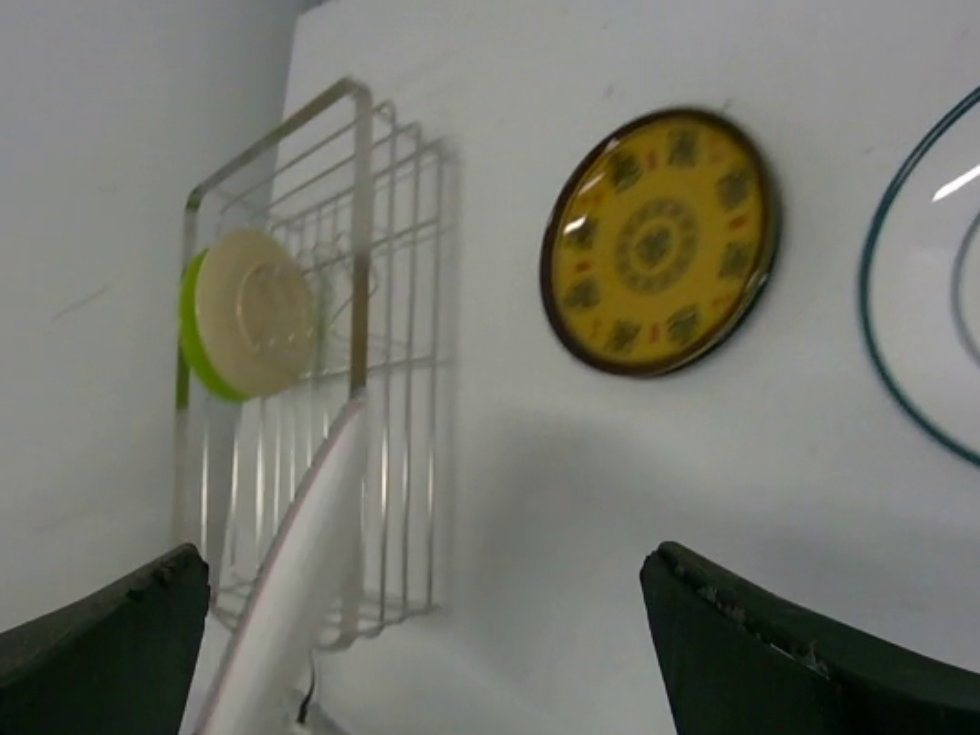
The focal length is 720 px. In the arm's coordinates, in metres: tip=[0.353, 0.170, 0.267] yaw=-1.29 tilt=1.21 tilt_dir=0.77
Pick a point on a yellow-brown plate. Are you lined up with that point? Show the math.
Yellow-brown plate: pixel (662, 238)
Going straight down, the gripper lands at: (889, 551)
Offset right in the image ≈ -0.092 m
Offset up in the image ≈ 0.174 m
Image right, in the arm's axes = (cos(yaw), sin(yaw)) = (cos(-1.29), sin(-1.29)) = (0.277, -0.961)
Image up, in the arm's axes = (-sin(yaw), cos(yaw)) = (0.961, 0.277)
Move = offset right · image right + offset up · image up = -0.092 · (0.277, -0.961) + 0.174 · (0.961, 0.277) = (0.142, 0.137) m
Goal = tip + move = (0.353, 0.170) + (0.142, 0.137) = (0.495, 0.307) m
Length of the move = √(0.142² + 0.137²) = 0.197 m
Lined up (within 0.02 m)? 0.197 ≥ 0.02, so no
